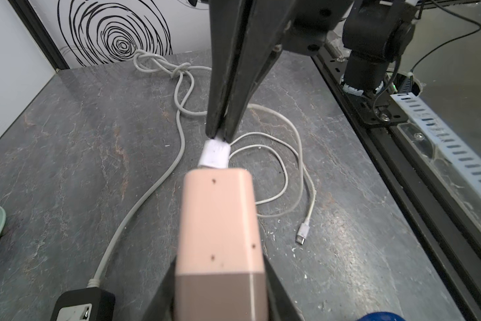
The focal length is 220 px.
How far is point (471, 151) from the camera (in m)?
0.31
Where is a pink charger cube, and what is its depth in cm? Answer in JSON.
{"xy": [218, 229], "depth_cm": 7.0}
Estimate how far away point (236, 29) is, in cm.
10.5
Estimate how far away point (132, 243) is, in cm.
28.9
